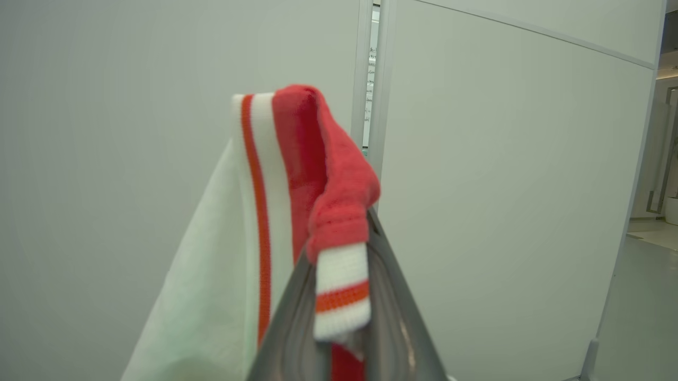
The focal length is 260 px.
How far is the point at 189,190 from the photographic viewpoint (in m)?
0.526

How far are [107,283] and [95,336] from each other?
123 millimetres

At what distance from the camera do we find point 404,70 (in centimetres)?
59.9

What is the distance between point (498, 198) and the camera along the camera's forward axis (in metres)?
0.717

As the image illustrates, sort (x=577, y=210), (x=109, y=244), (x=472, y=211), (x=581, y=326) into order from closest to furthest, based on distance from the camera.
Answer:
1. (x=109, y=244)
2. (x=472, y=211)
3. (x=577, y=210)
4. (x=581, y=326)

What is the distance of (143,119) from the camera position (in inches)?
19.23

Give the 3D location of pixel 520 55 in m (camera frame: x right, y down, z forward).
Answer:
(0.482, -0.338, 0.667)

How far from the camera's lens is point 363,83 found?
0.586m

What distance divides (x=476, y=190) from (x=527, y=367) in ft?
2.288

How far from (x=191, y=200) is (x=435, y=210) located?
57.8cm

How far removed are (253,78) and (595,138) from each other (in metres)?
1.003

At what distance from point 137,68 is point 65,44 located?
4.99 inches

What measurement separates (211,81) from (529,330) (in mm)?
1170

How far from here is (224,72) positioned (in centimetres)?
51.4

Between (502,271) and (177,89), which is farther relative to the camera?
(502,271)

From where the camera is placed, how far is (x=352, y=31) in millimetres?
568

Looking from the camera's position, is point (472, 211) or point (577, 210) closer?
point (472, 211)

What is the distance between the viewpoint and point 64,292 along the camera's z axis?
19.18 inches

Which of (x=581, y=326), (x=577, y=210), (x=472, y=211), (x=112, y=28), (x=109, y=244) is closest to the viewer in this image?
(x=112, y=28)

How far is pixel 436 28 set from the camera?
602 millimetres

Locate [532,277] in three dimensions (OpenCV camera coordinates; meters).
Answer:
(0.609, 0.299, 0.792)

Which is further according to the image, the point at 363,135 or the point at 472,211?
the point at 472,211

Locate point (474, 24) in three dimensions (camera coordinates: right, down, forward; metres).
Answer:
(0.335, -0.390, 0.623)
